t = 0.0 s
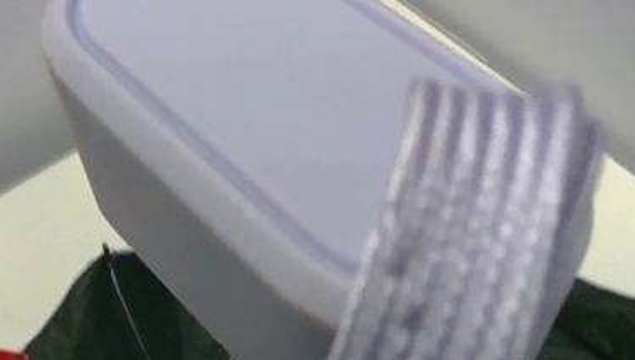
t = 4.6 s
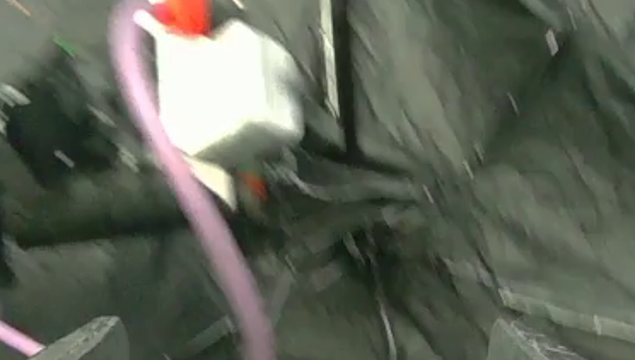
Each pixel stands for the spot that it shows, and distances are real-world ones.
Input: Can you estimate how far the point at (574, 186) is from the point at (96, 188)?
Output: Roughly 0.348 meters.
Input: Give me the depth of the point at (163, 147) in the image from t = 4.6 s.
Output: Maybe 0.278 meters.
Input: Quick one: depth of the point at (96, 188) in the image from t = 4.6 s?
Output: Depth: 0.335 meters.
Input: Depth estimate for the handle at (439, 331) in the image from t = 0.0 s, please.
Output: 0.049 meters or so.
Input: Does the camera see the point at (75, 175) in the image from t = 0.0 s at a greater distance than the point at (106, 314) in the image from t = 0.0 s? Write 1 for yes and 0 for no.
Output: 1
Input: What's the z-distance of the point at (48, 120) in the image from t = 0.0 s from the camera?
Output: Somewhere near 0.730 meters.
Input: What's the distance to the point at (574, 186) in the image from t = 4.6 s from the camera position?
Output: Approximately 0.535 meters.
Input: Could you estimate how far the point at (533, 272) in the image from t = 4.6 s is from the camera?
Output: Depth: 0.505 meters.
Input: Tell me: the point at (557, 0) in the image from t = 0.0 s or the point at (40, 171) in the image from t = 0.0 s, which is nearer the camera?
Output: That's the point at (557, 0) in the image from t = 0.0 s.
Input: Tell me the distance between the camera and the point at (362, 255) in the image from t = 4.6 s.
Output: It's roughly 0.553 meters from the lens.
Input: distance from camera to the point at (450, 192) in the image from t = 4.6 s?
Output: The point at (450, 192) in the image from t = 4.6 s sits about 0.560 meters away.
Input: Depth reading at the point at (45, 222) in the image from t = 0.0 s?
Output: 0.657 meters, roughly.
